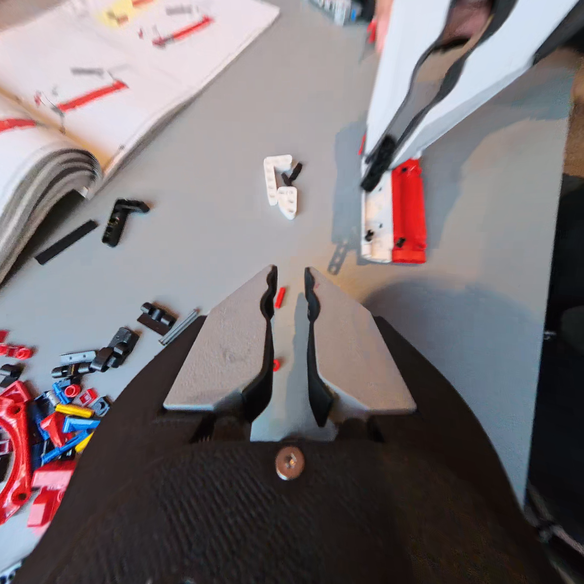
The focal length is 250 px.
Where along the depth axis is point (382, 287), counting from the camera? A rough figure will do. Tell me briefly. Roughly 18 centimetres.
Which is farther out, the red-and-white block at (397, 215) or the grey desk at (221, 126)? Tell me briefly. The grey desk, it's more distant.
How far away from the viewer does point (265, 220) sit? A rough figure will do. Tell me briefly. 20 centimetres or so.
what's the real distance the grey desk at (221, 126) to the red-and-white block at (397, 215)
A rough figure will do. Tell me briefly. They're about 17 centimetres apart.
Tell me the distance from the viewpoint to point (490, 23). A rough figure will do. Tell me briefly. Approximately 10 centimetres.
